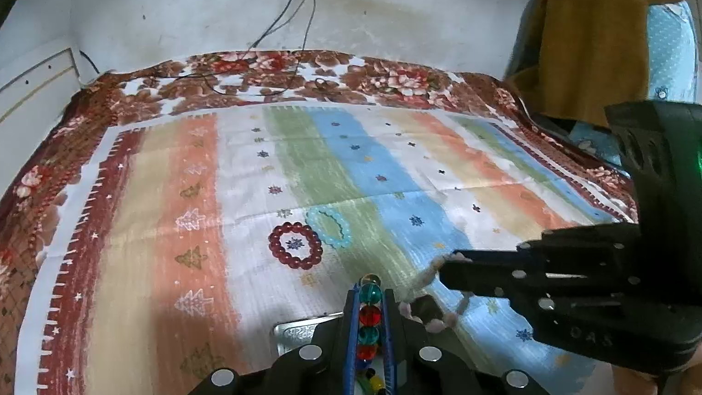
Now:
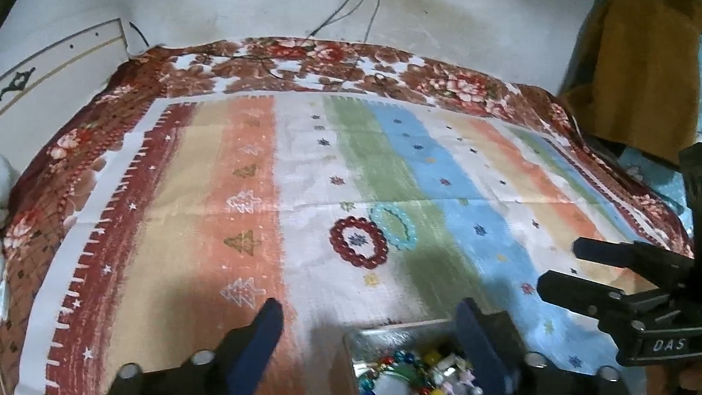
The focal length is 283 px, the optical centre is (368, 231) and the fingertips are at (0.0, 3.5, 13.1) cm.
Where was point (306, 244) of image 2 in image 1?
[247, 253]
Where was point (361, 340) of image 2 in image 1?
[282, 333]
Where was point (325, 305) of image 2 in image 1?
[266, 307]
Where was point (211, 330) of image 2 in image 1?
[169, 340]
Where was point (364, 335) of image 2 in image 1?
[284, 329]
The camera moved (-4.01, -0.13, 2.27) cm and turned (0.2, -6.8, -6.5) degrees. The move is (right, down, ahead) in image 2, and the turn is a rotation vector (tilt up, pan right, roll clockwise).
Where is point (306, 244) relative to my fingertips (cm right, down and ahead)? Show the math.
Match in image 1: (247, 253)
Lens distortion: too large to triangulate
Estimated depth ≈ 30.6 cm
Right of the camera ≈ -6.9 cm
Down from the camera ≈ 1.5 cm
From the fingertips = (right, down, depth) − fingertips = (-6.9, 1.5, 30.6) − (0.0, 3.5, 13.1) = (-6.9, -2.0, 17.5) cm
Between the fingers? no
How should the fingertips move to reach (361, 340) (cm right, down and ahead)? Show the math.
Match in image 1: (282, 333)
Lens distortion: too large to triangulate
Estimated depth ≈ 18.0 cm
Right of the camera ≈ -0.5 cm
Down from the camera ≈ 7.4 cm
From the fingertips = (right, down, depth) − fingertips = (-0.5, 7.4, 18.0) − (0.0, 3.5, 13.1) = (-0.5, 3.9, 4.9) cm
Between the fingers? no
